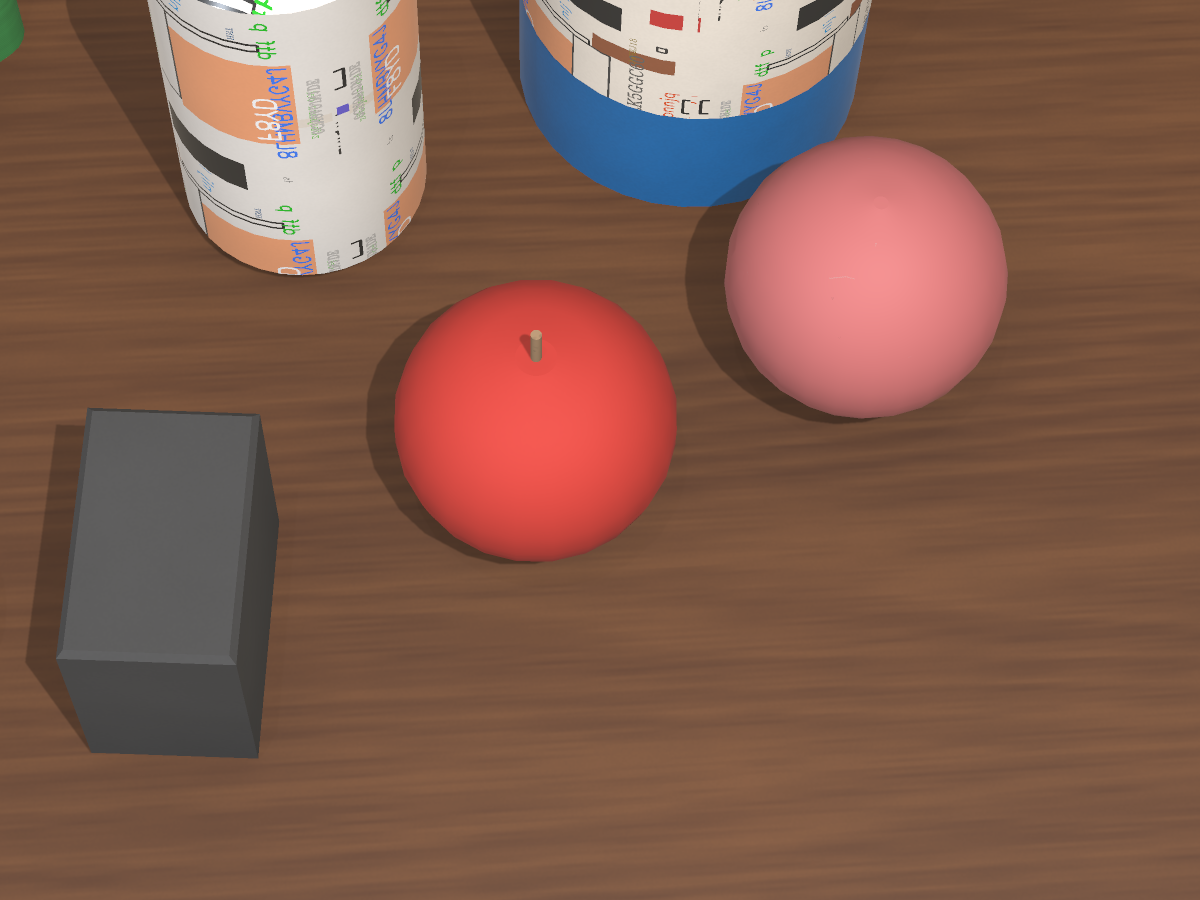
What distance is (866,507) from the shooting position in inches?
26.92

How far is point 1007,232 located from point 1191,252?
0.047m

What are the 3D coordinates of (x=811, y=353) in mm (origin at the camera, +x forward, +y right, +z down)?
(650, 48, -22)

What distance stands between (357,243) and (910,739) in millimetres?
180

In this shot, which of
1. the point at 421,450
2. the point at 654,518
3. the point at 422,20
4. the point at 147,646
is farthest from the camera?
the point at 422,20

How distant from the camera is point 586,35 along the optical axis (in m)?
0.672

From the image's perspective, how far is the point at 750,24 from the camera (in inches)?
25.71

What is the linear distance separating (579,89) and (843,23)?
0.218 feet

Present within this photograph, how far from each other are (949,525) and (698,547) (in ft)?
0.199

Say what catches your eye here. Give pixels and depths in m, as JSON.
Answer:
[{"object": "block", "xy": [170, 583], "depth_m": 0.607}]

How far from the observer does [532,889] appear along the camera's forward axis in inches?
25.13

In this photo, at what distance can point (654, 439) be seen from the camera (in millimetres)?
641

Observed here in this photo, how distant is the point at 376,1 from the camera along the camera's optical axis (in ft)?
2.033

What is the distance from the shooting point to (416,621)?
0.668m

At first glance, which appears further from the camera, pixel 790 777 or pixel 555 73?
pixel 555 73

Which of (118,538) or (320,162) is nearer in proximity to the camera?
(118,538)

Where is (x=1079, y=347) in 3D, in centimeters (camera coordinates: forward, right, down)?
(70.5, 11.9, -2.5)

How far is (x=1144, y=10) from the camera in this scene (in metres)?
0.752
